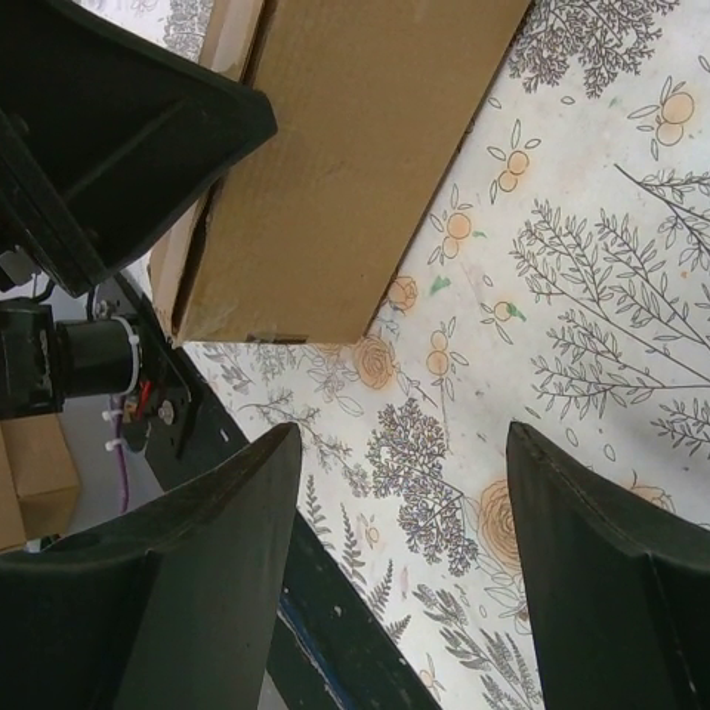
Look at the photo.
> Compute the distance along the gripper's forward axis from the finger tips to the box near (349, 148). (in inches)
The approach-axis offset between the TCP and the box near (349, 148) is 4.5 in.
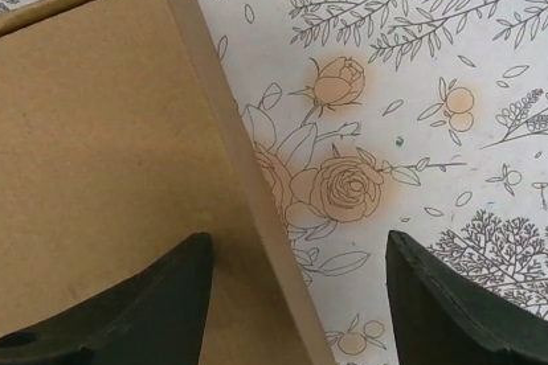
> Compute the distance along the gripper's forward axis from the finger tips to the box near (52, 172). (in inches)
The approach-axis offset between the TCP and the box near (52, 172) is 0.5 in.
